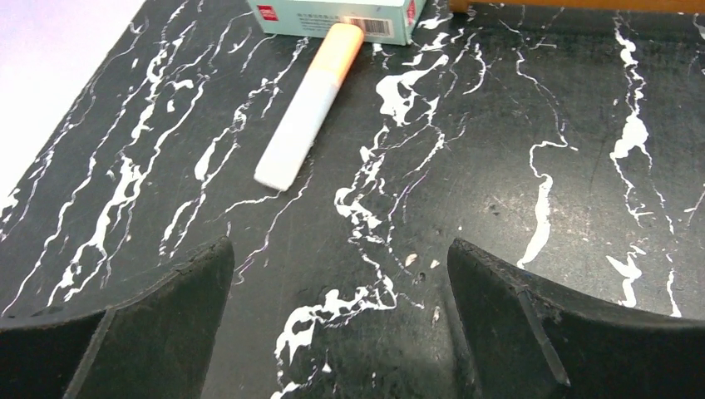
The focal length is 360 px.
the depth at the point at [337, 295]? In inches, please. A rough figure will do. 7 inches.
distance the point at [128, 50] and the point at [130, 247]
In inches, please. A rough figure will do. 7 inches.
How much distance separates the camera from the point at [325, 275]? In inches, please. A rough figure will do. 7 inches.
